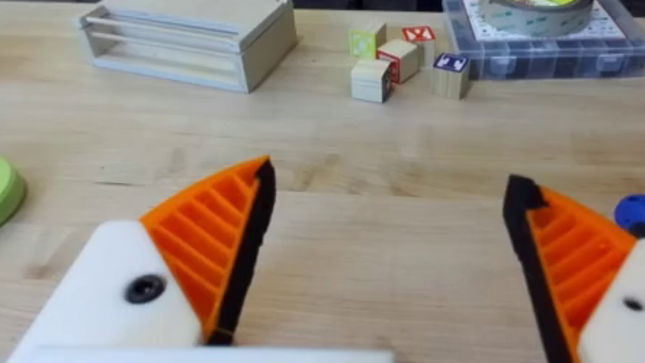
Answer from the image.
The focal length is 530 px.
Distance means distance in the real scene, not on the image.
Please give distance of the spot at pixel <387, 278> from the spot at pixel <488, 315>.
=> 2.7 in
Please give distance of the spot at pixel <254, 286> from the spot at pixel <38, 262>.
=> 5.9 in
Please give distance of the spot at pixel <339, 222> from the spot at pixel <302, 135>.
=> 4.2 in
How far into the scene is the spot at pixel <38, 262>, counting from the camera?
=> 15.1 in
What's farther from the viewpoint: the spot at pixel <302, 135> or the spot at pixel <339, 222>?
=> the spot at pixel <302, 135>
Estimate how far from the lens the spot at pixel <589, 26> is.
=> 19.6 in
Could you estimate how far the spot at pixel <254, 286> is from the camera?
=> 13.9 in
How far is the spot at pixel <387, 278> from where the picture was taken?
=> 13.7 in
